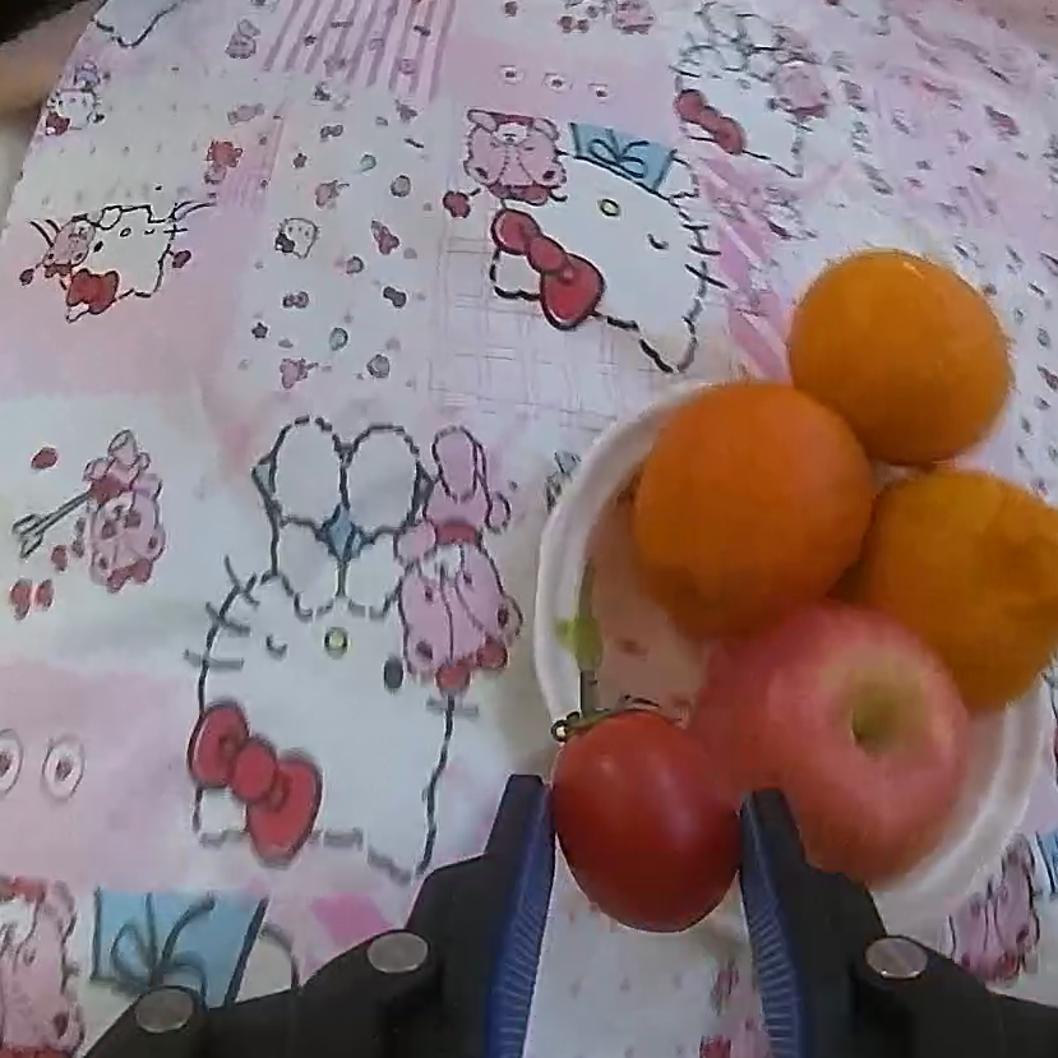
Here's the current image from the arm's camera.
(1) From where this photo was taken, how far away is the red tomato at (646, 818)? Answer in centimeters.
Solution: 11.6 centimeters
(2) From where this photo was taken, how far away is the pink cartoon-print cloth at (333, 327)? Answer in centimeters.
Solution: 23.9 centimeters
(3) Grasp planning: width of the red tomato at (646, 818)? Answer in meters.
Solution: 0.028 meters
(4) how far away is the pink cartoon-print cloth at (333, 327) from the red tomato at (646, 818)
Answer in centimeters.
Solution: 20.4 centimeters
